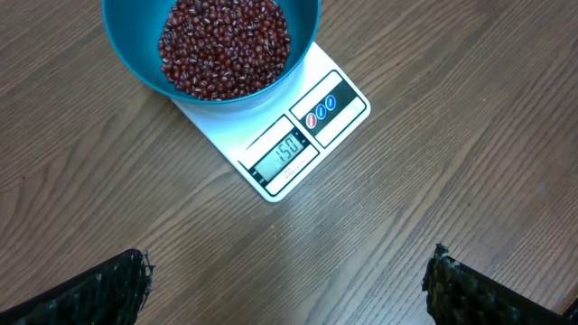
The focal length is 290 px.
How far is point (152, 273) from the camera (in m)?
0.294
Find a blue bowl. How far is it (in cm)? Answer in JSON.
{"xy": [135, 17], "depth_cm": 25.0}
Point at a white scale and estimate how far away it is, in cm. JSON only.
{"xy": [275, 135], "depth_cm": 29.9}
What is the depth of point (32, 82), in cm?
30.9
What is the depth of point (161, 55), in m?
0.273
